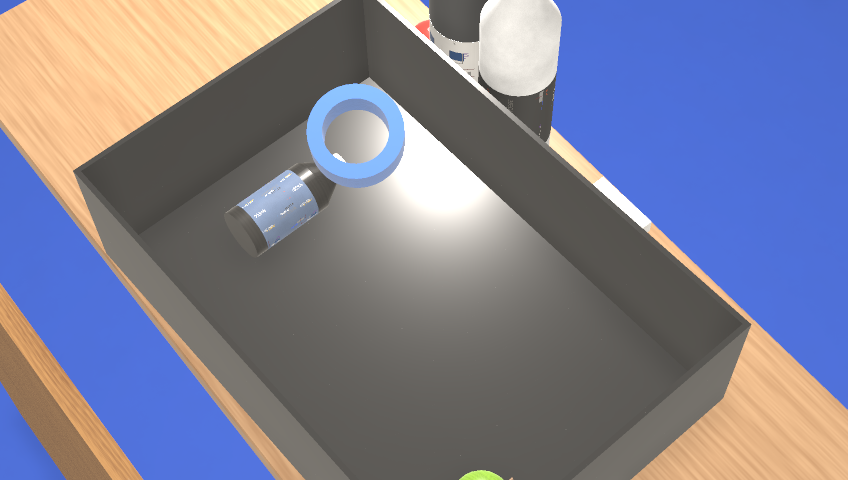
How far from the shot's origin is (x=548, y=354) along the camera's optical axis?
155.4cm

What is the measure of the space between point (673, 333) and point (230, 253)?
0.514 m

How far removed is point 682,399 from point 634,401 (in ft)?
0.437

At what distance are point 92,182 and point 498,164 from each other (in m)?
0.454

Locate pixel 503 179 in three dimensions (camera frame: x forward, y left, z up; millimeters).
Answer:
(1626, -92, 70)

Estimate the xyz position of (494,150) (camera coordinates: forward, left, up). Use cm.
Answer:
(159.8, -8.0, 10.2)

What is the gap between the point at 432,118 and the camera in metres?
1.683

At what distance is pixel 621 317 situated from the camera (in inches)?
62.09

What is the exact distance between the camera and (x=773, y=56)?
2.957 meters

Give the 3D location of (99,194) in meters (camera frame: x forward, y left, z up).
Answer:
(1.475, 0.341, 0.048)

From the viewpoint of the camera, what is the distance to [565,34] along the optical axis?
9.836 ft

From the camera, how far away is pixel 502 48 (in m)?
1.490

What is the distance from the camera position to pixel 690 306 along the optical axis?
144.7 cm

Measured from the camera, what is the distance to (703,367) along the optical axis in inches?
53.67

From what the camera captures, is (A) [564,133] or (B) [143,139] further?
(A) [564,133]

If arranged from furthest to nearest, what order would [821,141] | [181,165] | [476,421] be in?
[821,141]
[181,165]
[476,421]

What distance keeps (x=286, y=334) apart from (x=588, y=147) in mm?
1391

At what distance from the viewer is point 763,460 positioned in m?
1.488

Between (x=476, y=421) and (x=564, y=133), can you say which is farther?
(x=564, y=133)

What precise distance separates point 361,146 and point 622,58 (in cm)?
137.5

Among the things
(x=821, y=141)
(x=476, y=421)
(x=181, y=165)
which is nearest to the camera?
(x=476, y=421)

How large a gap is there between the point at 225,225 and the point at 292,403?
24.7cm
